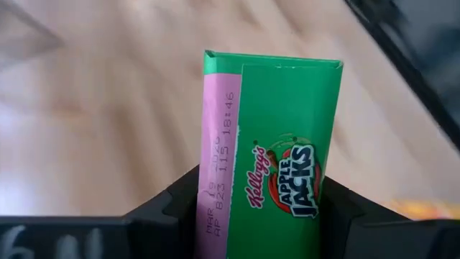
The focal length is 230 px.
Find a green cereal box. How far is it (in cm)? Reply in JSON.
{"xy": [270, 94], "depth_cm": 6.5}
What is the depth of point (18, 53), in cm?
41.9
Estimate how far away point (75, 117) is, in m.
0.37
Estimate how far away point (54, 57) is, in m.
0.41
